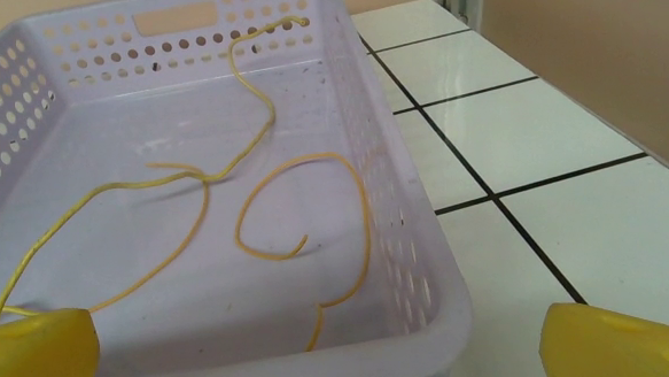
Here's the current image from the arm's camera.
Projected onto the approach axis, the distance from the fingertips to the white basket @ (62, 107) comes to 29.8 centimeters.
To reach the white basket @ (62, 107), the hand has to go left.
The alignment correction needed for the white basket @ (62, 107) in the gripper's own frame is 21.4 centimeters to the left and 5.7 centimeters down.
